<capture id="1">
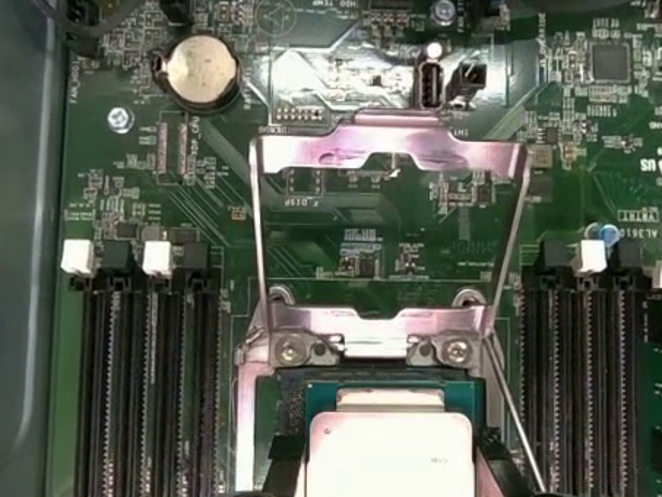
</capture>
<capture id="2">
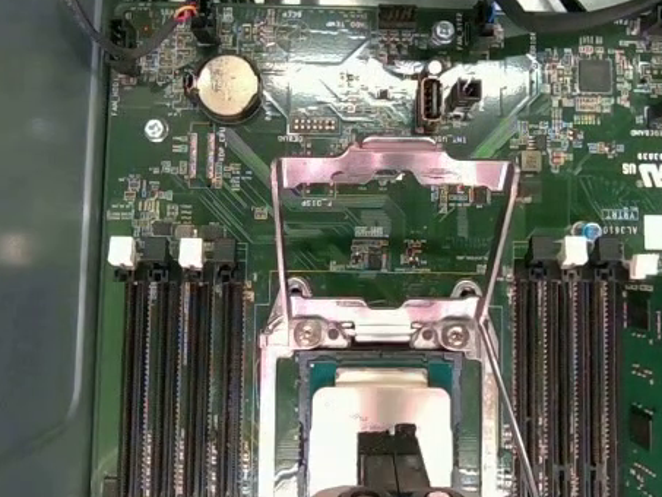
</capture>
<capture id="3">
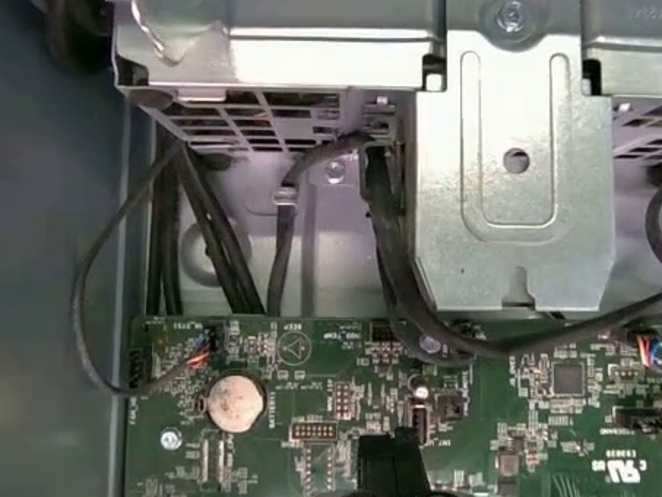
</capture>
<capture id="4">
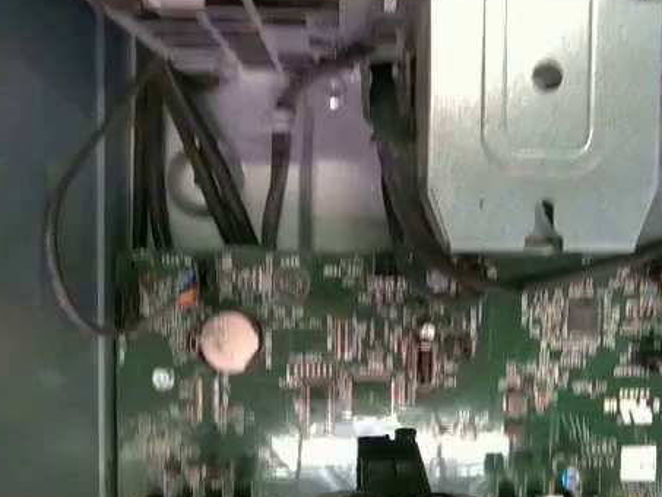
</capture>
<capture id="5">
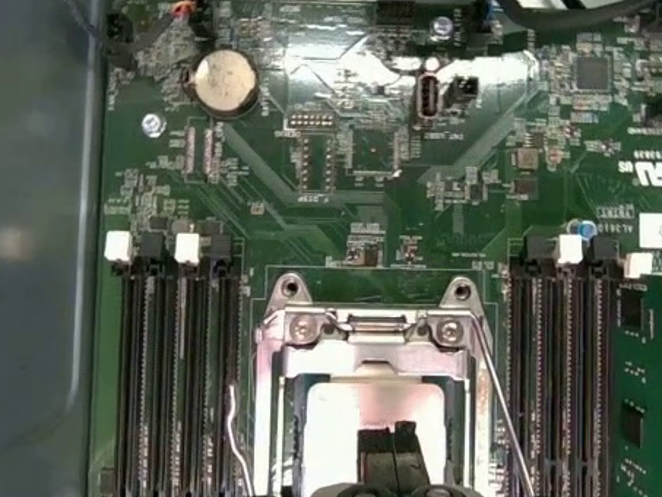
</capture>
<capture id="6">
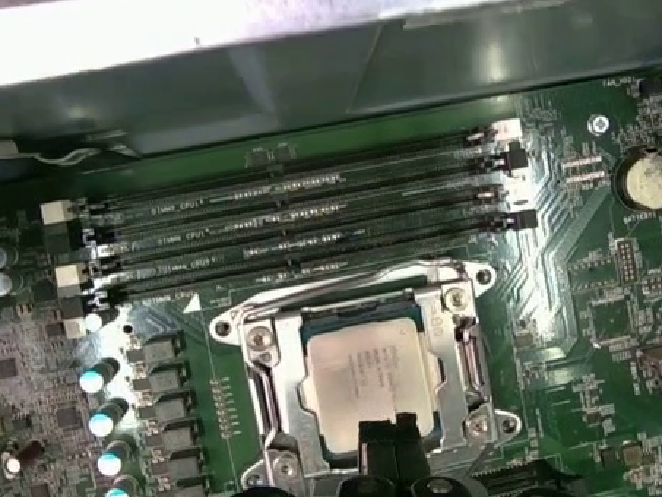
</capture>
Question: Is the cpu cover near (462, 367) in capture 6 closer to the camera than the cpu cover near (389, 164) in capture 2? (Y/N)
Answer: N

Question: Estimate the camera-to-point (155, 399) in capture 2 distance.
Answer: 0.186 m

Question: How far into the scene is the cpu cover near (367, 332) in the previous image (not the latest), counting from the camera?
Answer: 0.183 m

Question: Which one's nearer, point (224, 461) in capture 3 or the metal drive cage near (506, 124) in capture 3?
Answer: The metal drive cage near (506, 124) in capture 3

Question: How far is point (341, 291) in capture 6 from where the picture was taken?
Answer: 0.204 m

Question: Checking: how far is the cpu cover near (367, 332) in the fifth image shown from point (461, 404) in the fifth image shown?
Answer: 0.037 m

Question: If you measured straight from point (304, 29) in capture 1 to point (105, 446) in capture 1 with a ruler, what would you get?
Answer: 0.132 m

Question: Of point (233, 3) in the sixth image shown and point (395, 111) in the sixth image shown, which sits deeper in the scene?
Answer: Point (395, 111) in the sixth image shown

